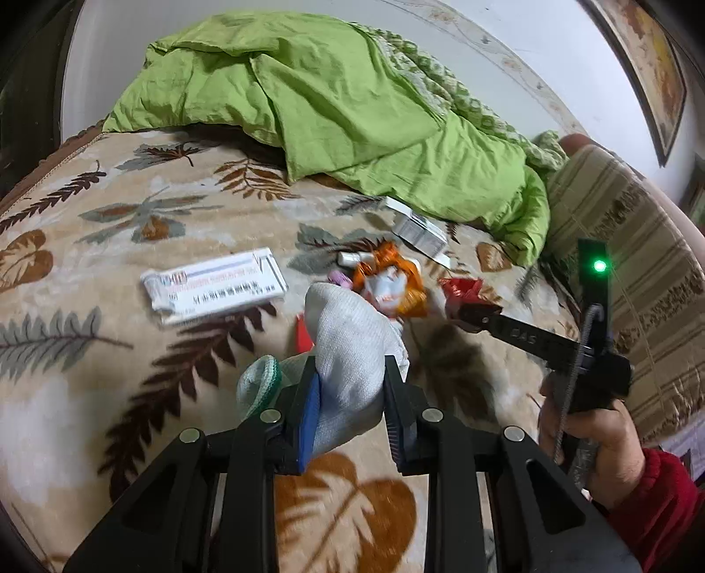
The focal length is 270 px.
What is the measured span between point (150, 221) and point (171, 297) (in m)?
0.132

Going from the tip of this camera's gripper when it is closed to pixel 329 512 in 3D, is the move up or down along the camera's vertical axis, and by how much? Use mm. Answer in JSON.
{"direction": "down", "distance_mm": 102}

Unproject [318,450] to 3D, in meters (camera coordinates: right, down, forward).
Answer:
(-0.014, 0.065, 0.099)

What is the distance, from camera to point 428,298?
0.325 metres

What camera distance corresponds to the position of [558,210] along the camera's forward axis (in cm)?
55.6

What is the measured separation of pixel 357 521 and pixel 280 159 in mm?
493

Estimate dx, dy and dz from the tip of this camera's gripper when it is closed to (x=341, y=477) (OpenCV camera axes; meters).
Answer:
(-0.006, 0.087, 0.019)

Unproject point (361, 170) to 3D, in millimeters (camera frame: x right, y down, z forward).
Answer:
(19, -223, 458)

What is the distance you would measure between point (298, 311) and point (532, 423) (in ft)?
0.953

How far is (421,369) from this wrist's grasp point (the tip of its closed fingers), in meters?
0.139

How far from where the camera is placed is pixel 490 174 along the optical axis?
19.95 inches

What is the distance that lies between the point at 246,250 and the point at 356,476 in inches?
8.82

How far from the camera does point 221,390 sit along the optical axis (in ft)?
0.526

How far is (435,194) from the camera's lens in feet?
1.667

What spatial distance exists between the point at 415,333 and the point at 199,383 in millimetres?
208

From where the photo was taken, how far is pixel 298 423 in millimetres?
72

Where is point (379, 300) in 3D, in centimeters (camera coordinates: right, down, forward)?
(2.4, 0.6, 23.7)

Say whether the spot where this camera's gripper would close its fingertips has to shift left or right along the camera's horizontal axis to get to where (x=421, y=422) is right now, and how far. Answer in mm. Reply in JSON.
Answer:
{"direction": "right", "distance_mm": 21}

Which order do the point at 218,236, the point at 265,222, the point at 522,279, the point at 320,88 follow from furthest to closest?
1. the point at 522,279
2. the point at 320,88
3. the point at 265,222
4. the point at 218,236

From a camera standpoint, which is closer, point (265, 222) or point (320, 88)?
point (265, 222)

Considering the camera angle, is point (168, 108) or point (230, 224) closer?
point (230, 224)

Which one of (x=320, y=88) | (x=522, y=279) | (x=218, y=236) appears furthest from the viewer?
(x=522, y=279)

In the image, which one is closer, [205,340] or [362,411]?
[362,411]

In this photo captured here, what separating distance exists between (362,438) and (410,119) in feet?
1.721

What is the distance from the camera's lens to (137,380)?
133 mm

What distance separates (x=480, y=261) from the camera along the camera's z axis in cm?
47.3

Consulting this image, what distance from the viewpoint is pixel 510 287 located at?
44.7 centimetres
